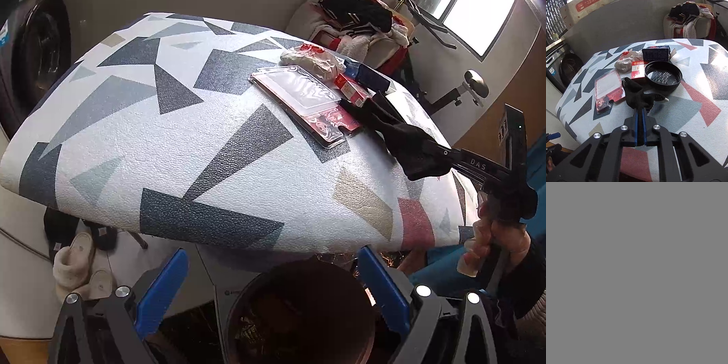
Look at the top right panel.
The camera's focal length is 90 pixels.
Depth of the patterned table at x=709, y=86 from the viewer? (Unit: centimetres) 15.8
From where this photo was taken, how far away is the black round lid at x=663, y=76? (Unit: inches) 8.3
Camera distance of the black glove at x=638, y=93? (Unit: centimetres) 16.2
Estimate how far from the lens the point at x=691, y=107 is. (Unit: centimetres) 15.0
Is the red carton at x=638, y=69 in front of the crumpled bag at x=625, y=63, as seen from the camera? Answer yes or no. Yes.
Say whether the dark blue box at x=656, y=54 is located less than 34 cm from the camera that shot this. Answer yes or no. Yes.
